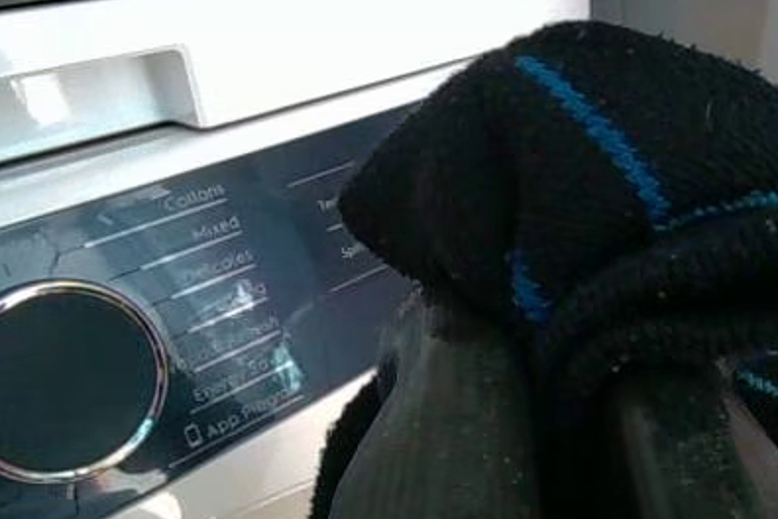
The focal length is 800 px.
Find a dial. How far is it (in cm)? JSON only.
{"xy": [55, 384], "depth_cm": 21.6}
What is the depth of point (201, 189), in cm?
24.8
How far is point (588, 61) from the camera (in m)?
0.07
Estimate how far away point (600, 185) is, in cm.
6.5
